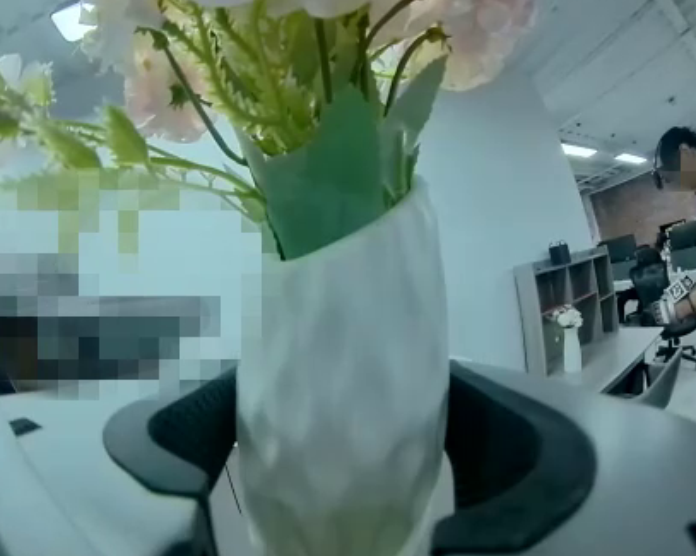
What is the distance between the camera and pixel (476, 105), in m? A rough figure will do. approx. 1.38 meters
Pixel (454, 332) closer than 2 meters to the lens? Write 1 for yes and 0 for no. 1
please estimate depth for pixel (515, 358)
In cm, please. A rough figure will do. approx. 129 centimeters
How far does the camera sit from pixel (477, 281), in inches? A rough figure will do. approx. 50 inches
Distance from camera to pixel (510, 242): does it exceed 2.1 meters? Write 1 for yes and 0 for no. 0
